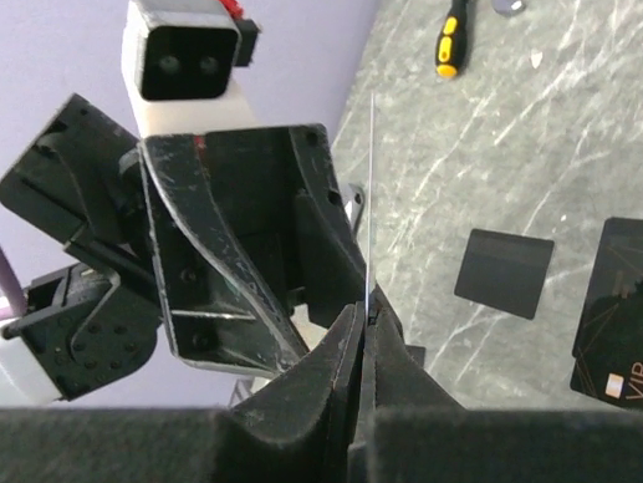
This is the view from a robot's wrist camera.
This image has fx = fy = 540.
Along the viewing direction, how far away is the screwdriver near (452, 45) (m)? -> Close to 0.469 m.
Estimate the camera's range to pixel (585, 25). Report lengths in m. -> I'd say 0.357 m.
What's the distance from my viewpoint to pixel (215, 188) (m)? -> 0.256 m from the camera.
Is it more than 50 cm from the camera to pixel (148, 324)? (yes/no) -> No
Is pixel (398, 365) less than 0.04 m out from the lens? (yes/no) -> No
